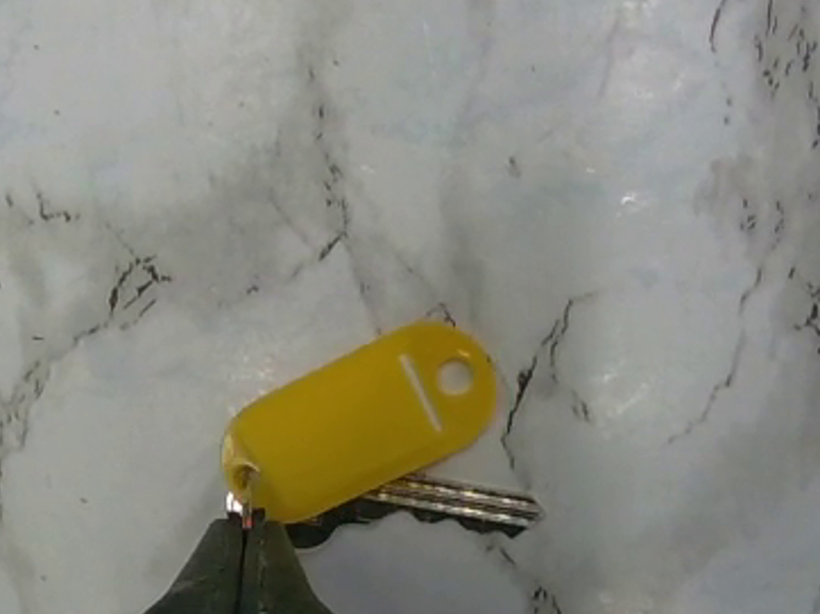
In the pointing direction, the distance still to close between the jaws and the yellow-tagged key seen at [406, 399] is 1.5 cm.
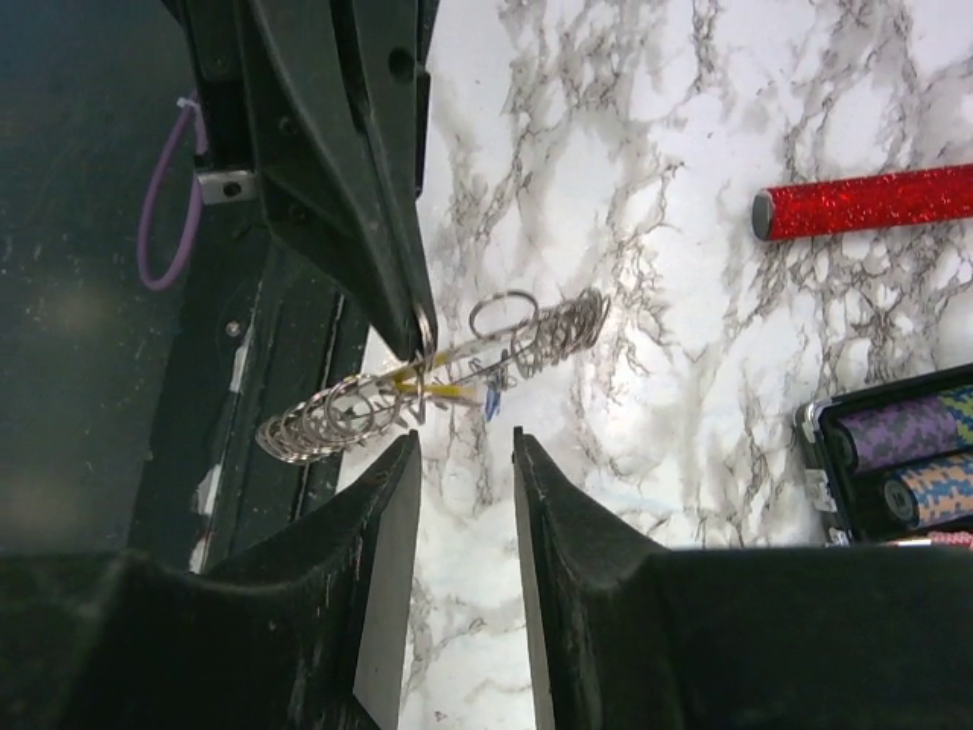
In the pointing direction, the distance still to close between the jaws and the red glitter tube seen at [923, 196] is 27.9 cm.
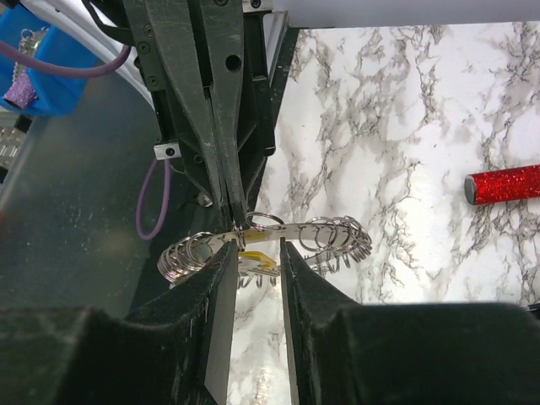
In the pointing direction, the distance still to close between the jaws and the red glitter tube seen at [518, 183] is 18.0 cm.
